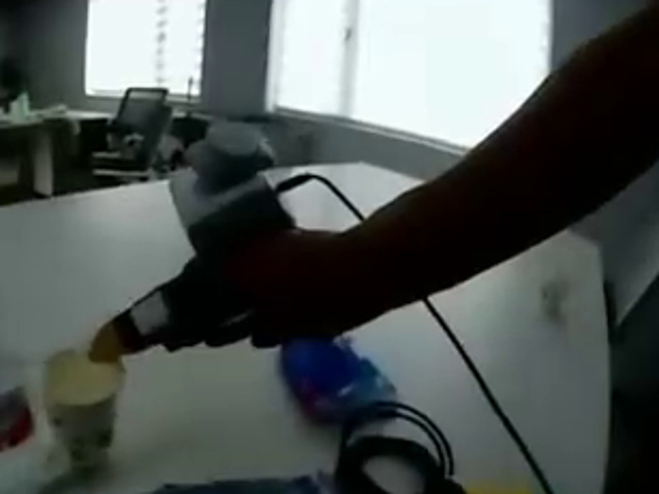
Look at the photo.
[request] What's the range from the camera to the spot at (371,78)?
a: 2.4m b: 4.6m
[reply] a: 2.4m
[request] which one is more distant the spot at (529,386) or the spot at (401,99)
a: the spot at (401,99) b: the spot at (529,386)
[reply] a: the spot at (401,99)
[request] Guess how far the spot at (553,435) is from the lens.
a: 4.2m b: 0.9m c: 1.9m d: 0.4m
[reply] d: 0.4m
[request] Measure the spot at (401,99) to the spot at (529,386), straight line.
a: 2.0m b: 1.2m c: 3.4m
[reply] a: 2.0m
